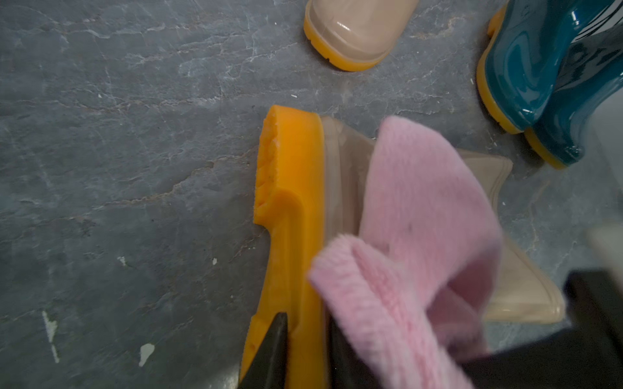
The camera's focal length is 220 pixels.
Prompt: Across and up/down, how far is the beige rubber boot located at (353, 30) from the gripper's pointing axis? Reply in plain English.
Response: The alignment correction needed for the beige rubber boot located at (353, 30) in the gripper's frame is 3.8 centimeters to the right and 12.3 centimeters up.

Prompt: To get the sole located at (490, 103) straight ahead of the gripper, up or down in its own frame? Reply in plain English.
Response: In the gripper's own frame, pointing straight at the sole located at (490, 103) requires the gripper to move up.

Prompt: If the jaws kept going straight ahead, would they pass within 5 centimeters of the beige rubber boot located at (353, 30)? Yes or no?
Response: no

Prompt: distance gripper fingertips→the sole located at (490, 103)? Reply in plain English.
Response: Distance from the claw tips to the sole located at (490, 103) is estimated at 34.7 centimeters.

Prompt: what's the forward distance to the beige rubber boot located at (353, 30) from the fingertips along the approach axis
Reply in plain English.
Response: The gripper's remaining advance to be level with the beige rubber boot located at (353, 30) is 16.6 centimeters.

